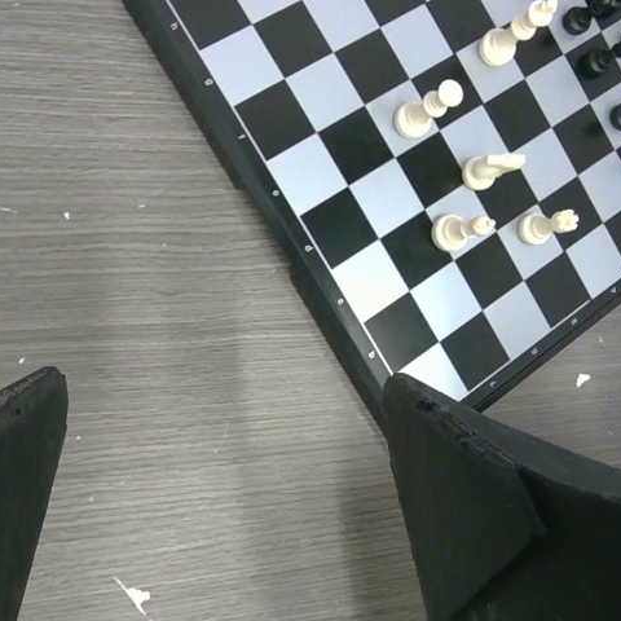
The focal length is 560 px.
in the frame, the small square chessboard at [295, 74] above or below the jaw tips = above
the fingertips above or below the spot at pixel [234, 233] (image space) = below
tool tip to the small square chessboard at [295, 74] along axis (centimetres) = 19.3
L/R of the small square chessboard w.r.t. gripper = right
